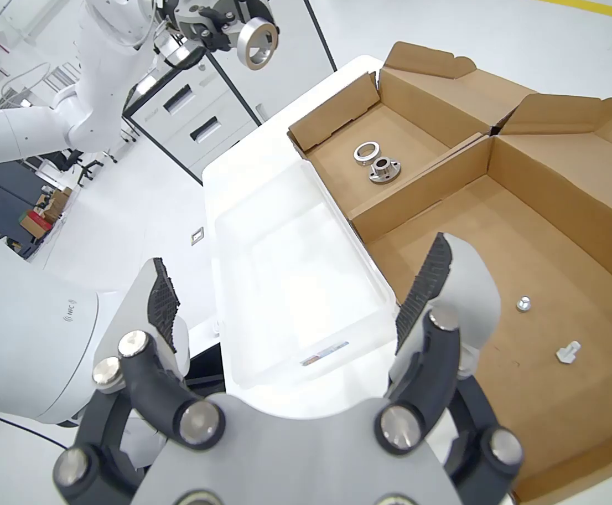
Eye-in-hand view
Input: What's the distance from my viewpoint to point 419,151 (millimetres)? No need to be exact.
Output: Approx. 452 mm.
Input: Roughly how far is point 73,230 from point 40,39 in the actual scene (millimetres)? No need to be exact.
Output: Approx. 3409 mm.
Input: I want to know how far point 392,125 is from the camera. Report lengths in millimetres. No need to be exact.
Output: Approx. 515 mm.
Input: Check whether the distance from the camera to point 341,376 exceeds 800 mm.
Output: No.
Input: Camera-wise, point 40,39 or point 361,447, which is closer?
Output: Point 361,447.
Input: Tell me the distance from the viewpoint to point 365,117. Report lengths in millimetres. No need to be exact.
Output: Approx. 566 mm.
Input: What depth would a depth sensor at the camera report for point 73,230 (millimetres)? No need to be exact.
Output: Approx. 3393 mm.
